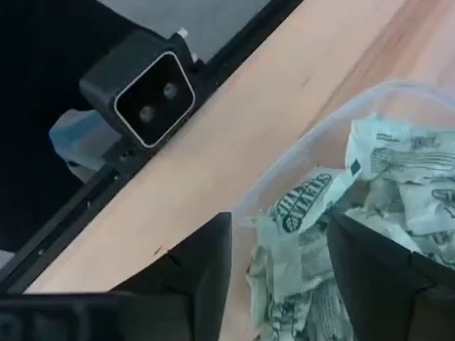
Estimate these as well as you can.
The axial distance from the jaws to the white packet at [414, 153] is 4 centimetres.
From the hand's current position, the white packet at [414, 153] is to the right.
